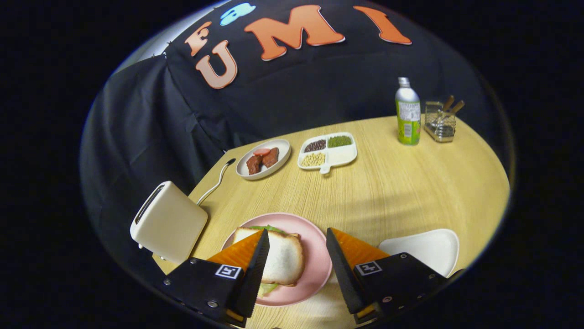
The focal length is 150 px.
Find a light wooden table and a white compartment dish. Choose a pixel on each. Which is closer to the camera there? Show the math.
Light wooden table: pixel (410, 192), depth ≈ 21.1 cm
White compartment dish: pixel (327, 150), depth ≈ 39.5 cm
Compare the depths: 21.1 < 39.5
Answer: light wooden table
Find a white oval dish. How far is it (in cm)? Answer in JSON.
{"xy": [263, 158], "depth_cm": 49.1}
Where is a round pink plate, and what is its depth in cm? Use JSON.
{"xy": [315, 256], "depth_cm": 18.2}
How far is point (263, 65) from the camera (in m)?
0.491
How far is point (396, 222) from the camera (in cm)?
18.5
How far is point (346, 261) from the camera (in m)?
0.079
